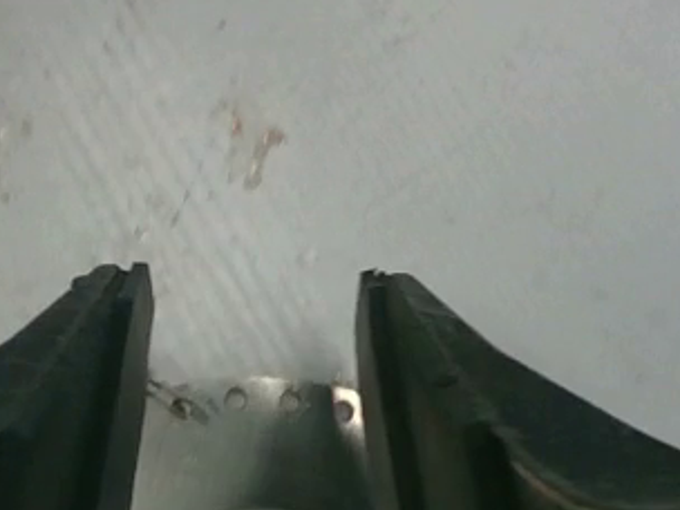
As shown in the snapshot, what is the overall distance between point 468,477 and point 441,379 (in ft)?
0.077

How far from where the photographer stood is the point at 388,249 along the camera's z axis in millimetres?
220

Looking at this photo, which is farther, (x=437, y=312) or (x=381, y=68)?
(x=381, y=68)

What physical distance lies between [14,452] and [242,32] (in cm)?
16.2

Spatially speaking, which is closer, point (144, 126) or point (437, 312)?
point (437, 312)

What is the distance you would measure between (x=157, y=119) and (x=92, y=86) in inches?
0.67

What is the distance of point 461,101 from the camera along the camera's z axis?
228mm

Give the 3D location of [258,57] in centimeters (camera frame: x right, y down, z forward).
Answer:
(-1.9, -4.6, 22.4)

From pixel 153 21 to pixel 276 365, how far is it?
3.33 inches

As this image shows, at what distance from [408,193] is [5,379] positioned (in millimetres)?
139

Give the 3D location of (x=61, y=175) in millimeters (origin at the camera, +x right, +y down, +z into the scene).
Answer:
(-63, -18, 213)

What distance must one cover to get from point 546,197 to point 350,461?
0.244 ft

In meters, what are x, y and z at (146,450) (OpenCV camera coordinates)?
(-0.041, 0.041, 0.206)

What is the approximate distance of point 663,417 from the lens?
0.221 m

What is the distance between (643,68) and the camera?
235 mm

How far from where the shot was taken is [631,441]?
3.44 inches

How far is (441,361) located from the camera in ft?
0.340

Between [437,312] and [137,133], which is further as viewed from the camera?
[137,133]

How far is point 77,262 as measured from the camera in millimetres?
211

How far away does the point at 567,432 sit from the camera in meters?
0.087

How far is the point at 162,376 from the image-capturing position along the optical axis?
0.209 metres
